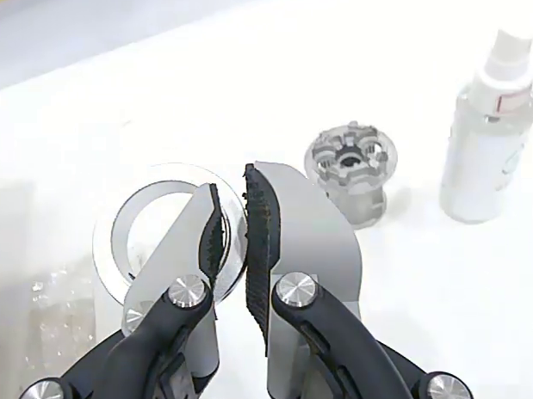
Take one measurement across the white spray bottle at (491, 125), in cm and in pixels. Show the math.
Actual span ≈ 3.9 cm
Endpoints: (454, 111), (526, 138)
Apparent span = √((526 - 454)² + (138 - 111)²) = 77 px
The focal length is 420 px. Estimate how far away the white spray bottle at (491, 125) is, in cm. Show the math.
Depth = focal length · actual span / apparent span = 420 · 3.9 / 77 = 21.3 cm
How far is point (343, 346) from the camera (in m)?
0.075
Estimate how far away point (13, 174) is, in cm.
42.3
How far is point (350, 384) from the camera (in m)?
0.072
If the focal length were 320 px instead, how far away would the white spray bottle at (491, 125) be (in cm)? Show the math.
Depth = focal length · actual span / apparent span = 320 · 3.9 / 77 = 16.2 cm
